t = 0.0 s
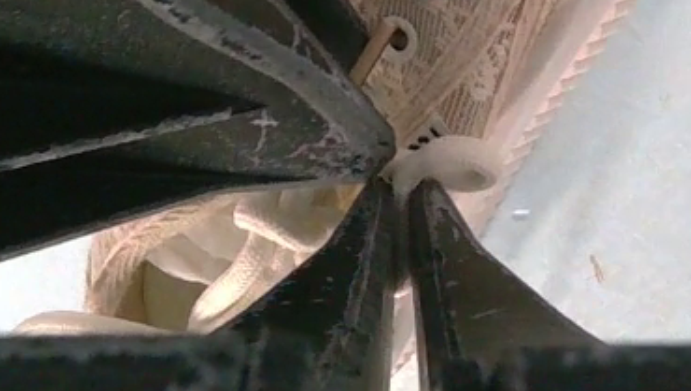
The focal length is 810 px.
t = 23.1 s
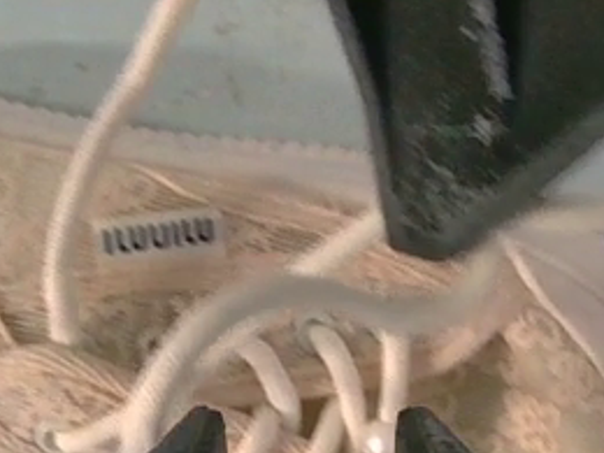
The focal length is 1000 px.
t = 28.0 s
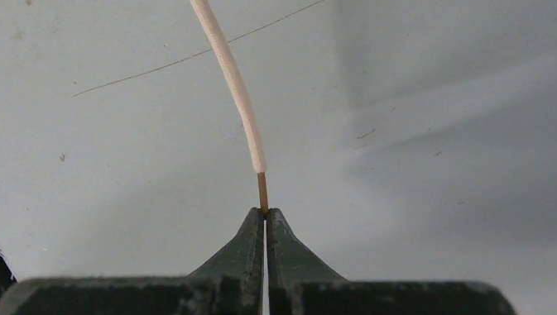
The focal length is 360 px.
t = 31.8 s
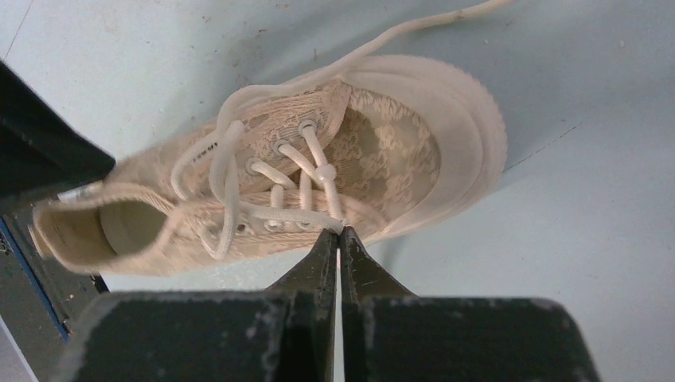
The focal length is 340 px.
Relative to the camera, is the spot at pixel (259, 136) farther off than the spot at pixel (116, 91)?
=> no
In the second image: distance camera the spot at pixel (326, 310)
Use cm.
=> 19.8
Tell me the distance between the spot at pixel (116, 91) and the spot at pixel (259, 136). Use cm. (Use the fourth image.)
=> 15.4
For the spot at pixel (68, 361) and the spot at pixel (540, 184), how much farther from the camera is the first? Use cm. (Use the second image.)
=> 3.6
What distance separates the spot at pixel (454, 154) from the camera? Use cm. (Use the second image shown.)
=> 14.8
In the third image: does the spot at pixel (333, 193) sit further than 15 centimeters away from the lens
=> yes
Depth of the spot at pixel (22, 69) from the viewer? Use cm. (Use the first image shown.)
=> 8.9
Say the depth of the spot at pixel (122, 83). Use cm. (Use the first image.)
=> 9.5
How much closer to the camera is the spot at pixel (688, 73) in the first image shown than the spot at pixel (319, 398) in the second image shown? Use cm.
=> 3.3
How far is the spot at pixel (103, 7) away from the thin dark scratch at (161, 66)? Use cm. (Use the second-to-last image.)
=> 3.9
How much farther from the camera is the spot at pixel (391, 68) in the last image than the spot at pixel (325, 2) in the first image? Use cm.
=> 2.5
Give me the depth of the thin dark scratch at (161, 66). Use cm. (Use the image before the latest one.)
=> 17.9
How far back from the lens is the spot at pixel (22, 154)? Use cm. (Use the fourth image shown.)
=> 14.7
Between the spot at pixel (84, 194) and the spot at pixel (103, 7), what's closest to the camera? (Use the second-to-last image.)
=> spot at pixel (103, 7)
